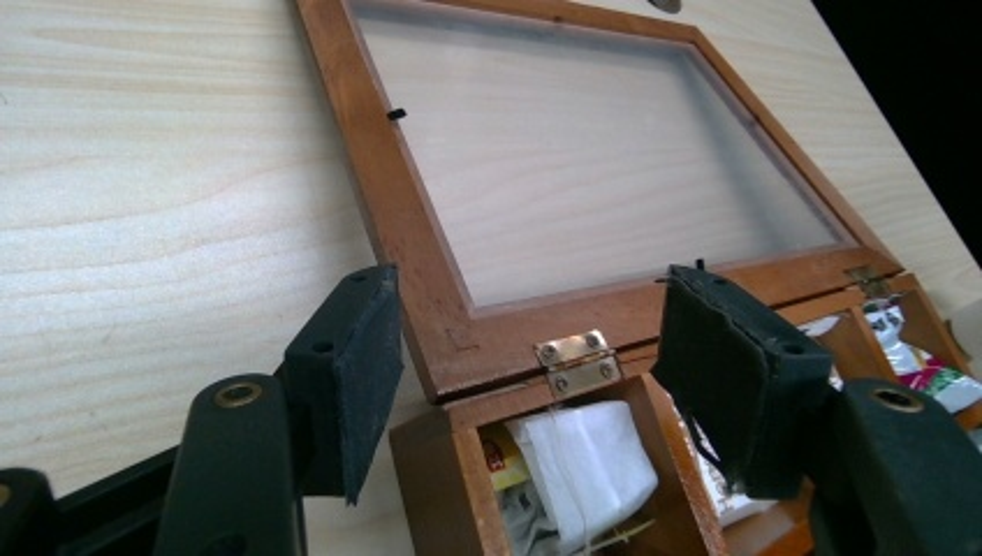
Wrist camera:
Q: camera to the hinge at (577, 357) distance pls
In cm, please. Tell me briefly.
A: 14.1 centimeters, roughly.
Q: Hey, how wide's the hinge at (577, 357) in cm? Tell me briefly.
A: It's about 1.6 centimeters across.
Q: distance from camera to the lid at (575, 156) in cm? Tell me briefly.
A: Close to 25.0 centimeters.
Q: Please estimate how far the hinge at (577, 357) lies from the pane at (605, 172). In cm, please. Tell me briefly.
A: Straight line: 14.2 centimeters.
